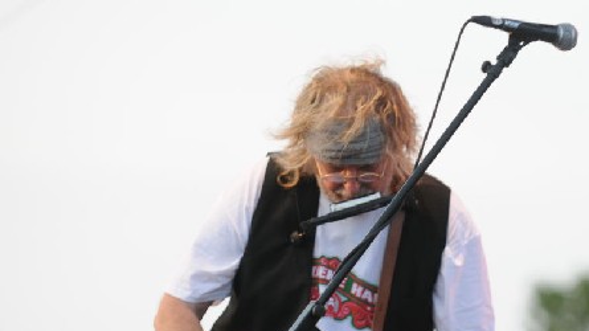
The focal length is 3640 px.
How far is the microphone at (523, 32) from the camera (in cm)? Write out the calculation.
Edge pixels: (469, 21), (577, 31)
Actual size across the view ≈ 33.6 cm
Size in pixels = sqrt((577 - 469)^2 + (31 - 21)^2) = 108 px
Depth = focal length * actual size / size in pixels = 3640 * 33.6 / 108 = 1132.4 cm
